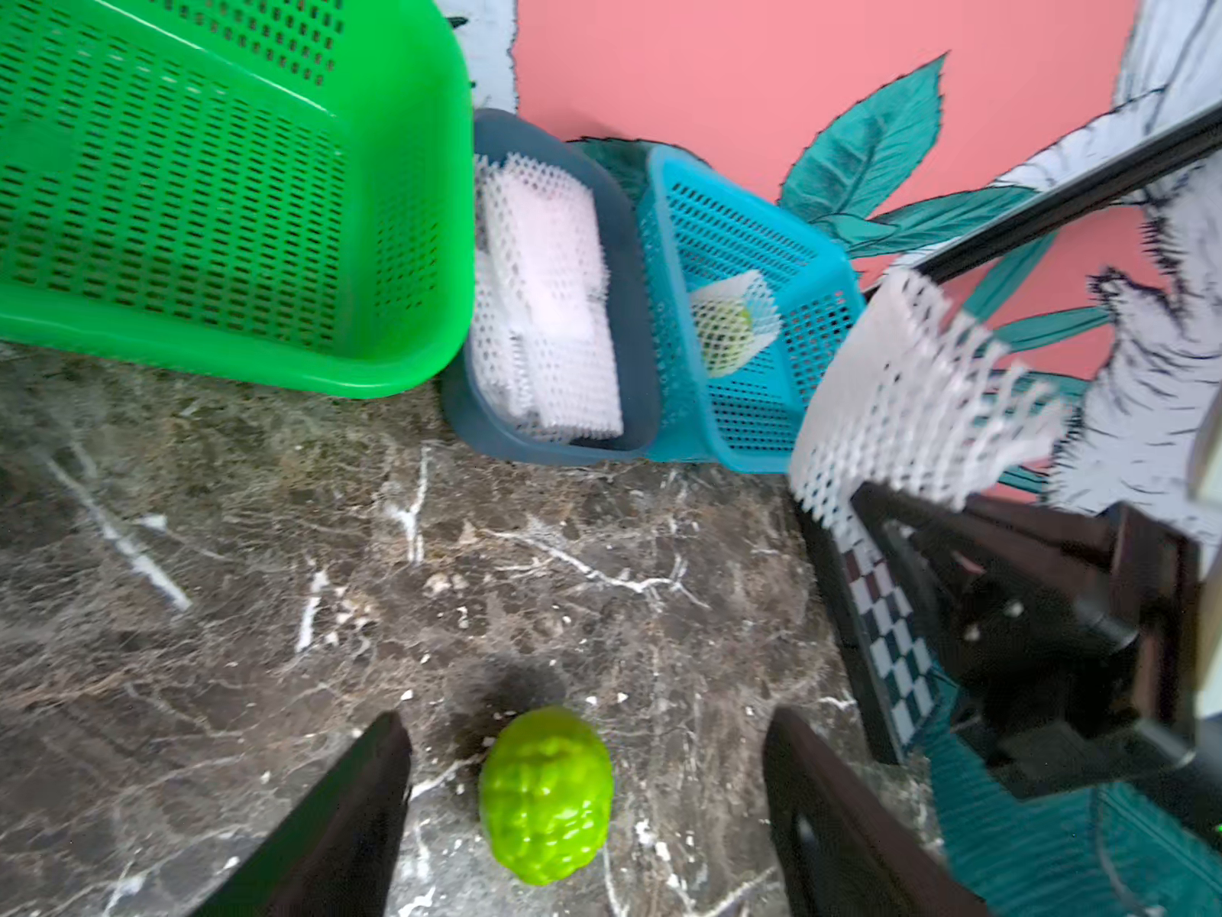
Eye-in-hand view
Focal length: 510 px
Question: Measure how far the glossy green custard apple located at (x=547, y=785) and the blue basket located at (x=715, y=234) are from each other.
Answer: 0.473 m

